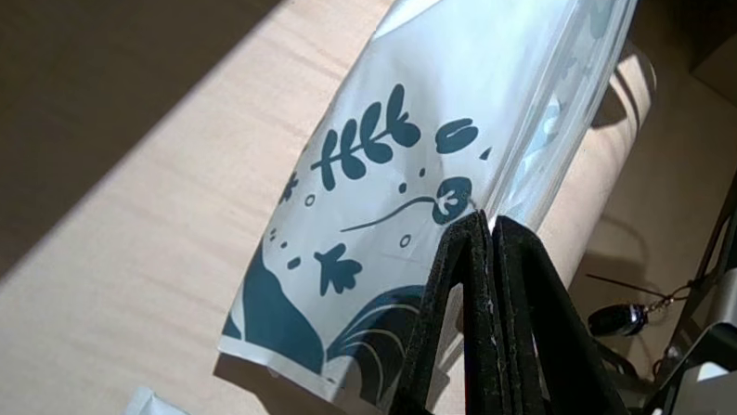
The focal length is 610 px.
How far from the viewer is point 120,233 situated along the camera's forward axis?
10.14 inches

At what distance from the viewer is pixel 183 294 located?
0.25m

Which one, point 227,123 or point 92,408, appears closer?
point 92,408

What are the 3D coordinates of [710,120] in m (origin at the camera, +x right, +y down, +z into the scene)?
(0.874, -0.225, 1.473)

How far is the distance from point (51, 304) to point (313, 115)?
0.452 ft

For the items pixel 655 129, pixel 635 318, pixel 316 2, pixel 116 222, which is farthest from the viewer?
pixel 655 129

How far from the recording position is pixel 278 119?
0.30m

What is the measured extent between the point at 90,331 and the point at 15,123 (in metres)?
0.10

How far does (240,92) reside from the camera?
29.9 centimetres

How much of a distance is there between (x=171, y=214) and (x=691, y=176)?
1413mm

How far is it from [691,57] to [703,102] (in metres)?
0.13

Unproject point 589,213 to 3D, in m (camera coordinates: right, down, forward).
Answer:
(0.122, 0.003, 0.322)

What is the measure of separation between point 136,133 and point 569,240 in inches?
8.40

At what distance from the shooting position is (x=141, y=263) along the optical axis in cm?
25.4

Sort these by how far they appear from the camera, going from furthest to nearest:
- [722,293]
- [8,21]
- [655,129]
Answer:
[655,129]
[722,293]
[8,21]

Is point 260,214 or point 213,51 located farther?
point 213,51

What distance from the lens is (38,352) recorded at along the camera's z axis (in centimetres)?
23.2

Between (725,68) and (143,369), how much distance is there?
5.279 feet

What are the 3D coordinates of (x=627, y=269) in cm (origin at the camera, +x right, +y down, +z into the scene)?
(55.4, 13.1, 123.4)

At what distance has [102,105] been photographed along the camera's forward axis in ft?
0.92

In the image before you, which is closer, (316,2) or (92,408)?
(92,408)

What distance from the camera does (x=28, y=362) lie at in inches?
9.05

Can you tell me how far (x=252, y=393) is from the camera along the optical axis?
0.24 m
